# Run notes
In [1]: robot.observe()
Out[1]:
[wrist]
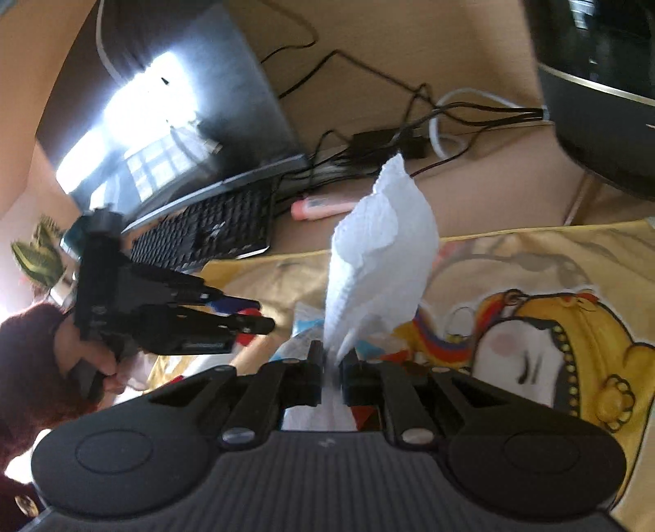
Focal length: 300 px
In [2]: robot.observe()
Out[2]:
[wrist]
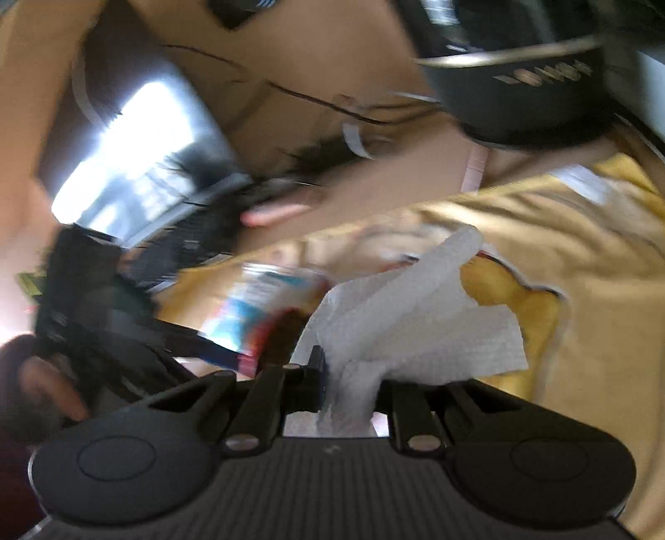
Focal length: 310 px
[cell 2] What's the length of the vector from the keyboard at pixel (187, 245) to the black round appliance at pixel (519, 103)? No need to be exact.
557 millimeters
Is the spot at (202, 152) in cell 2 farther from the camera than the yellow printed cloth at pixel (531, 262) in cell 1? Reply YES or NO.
YES
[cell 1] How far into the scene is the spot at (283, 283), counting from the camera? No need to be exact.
356 millimeters
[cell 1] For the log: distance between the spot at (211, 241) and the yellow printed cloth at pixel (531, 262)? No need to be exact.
430 millimeters
